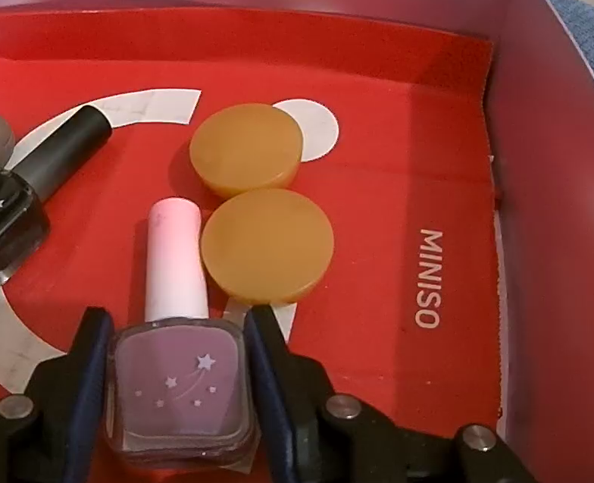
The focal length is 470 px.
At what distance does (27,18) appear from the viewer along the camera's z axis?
0.178m

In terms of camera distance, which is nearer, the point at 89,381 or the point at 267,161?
the point at 89,381

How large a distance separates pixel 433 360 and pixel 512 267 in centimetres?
4.2

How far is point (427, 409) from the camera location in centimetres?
12.1

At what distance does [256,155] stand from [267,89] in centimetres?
5.1

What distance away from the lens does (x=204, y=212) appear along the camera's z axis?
0.155 metres

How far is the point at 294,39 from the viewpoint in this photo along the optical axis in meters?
0.180

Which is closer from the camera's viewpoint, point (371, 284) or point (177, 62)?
point (371, 284)

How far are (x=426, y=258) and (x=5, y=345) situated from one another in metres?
0.136

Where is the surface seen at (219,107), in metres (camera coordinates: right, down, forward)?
(-0.031, -0.055, 0.182)

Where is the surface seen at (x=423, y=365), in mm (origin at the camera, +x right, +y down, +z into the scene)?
(38, 35, 128)

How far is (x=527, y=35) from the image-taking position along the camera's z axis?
14.1cm

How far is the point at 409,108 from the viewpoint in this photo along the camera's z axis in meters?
0.180

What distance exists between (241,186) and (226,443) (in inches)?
3.07

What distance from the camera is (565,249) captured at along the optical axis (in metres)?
0.112

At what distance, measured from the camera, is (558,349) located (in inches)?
4.14

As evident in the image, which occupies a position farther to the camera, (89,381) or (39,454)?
(89,381)

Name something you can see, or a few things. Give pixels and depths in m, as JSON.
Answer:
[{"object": "lilac polish bottle", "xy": [179, 390], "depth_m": 0.101}]
